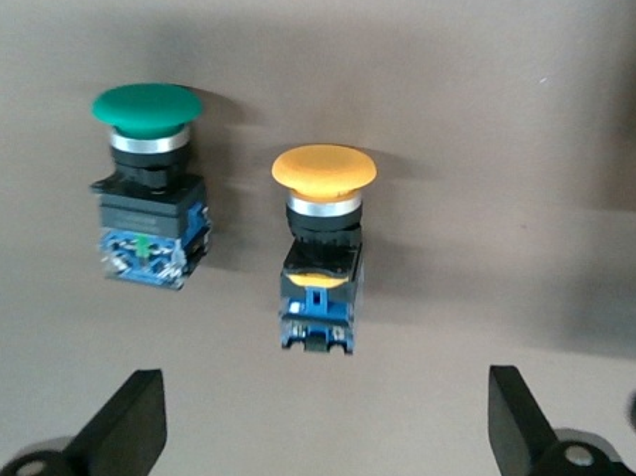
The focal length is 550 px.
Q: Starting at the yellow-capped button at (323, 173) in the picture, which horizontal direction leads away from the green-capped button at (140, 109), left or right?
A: Right
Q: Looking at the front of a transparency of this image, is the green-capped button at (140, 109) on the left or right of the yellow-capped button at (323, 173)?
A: Left
